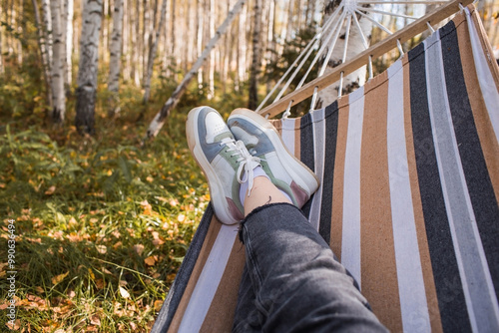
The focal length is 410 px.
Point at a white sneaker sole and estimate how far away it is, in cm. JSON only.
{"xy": [208, 168], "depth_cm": 84.2}
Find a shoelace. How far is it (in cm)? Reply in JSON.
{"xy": [243, 161], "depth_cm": 80.4}
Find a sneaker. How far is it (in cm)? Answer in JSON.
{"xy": [220, 162], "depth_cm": 82.2}
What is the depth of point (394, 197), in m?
0.653
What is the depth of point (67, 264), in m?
0.970
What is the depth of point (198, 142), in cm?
86.0
